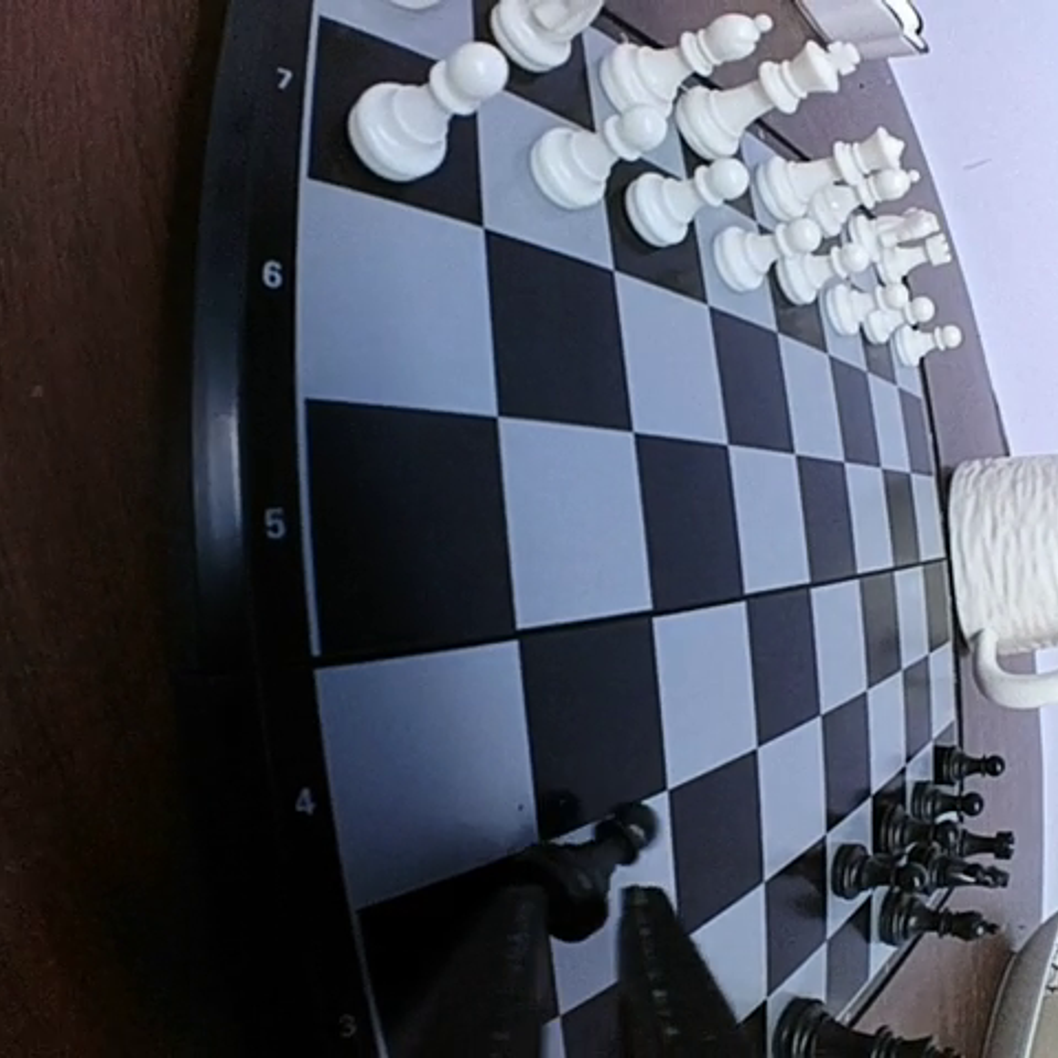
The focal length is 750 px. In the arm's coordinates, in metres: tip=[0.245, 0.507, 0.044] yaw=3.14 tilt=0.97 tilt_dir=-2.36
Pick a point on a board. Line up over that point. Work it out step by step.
Board: pixel (587, 512)
Going straight down, the gripper lands at: (582, 922)
Gap right in the image ~ 0.014 m
Gap up in the image ~ 0.061 m
Image right, in the arm's axes = (cos(yaw), sin(yaw)) = (cos(3.14), sin(3.14)) = (-1.000, 0.002)
Image up, in the arm's axes = (-sin(yaw), cos(yaw)) = (-0.002, -1.000)
Move = gap right * image right + gap up * image up = 0.014 * (-1.000, 0.002) + 0.061 * (-0.002, -1.000) = (-0.014, -0.061) m
Goal = tip + move = (0.245, 0.507) + (-0.014, -0.061) = (0.231, 0.446) m
Distance to move = sqrt((-0.014)**2 + (-0.061)**2) = 0.063 m
Lined up to begin with (within 0.02 m)? 0.063 >= 0.02, so no
